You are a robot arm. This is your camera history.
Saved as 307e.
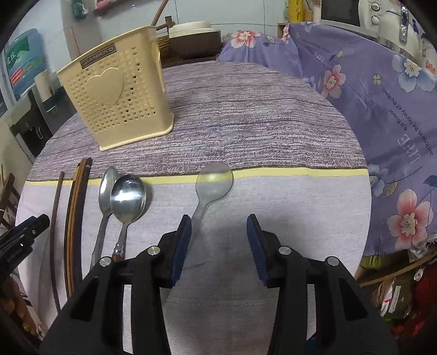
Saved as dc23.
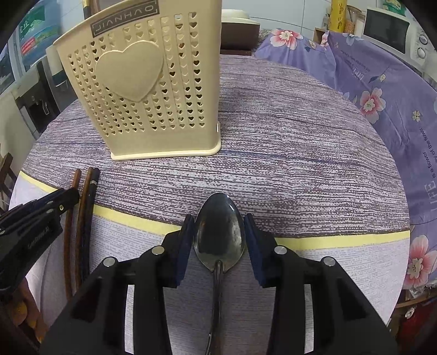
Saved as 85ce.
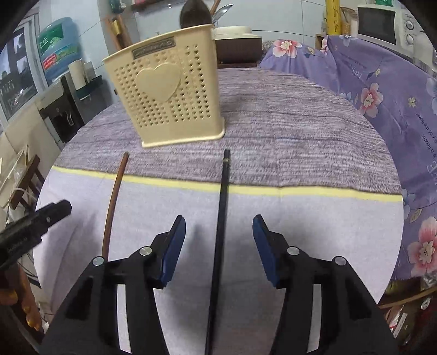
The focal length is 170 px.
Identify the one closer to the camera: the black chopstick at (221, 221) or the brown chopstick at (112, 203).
the black chopstick
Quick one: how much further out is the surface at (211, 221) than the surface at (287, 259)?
8.1cm
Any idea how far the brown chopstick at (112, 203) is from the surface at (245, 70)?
55.0cm
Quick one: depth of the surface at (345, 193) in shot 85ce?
14.4cm
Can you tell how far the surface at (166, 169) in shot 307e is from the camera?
18.6cm
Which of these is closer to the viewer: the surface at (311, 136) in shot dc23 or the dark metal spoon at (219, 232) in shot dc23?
the dark metal spoon at (219, 232) in shot dc23
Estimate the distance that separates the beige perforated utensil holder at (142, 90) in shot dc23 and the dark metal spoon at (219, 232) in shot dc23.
12.0cm
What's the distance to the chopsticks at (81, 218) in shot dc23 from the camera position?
12.1cm
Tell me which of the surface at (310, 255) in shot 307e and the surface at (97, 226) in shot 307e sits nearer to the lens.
the surface at (310, 255) in shot 307e
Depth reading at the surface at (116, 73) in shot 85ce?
15.1cm
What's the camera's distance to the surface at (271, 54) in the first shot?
58.4cm
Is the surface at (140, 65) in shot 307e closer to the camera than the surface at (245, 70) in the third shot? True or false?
true
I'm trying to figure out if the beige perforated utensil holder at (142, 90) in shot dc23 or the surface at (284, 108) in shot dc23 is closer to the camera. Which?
the beige perforated utensil holder at (142, 90) in shot dc23
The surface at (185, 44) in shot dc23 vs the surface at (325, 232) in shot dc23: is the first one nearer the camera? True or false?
true
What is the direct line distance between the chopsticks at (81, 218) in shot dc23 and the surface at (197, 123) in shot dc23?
14.8cm
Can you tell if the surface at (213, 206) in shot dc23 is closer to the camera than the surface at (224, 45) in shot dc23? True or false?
true
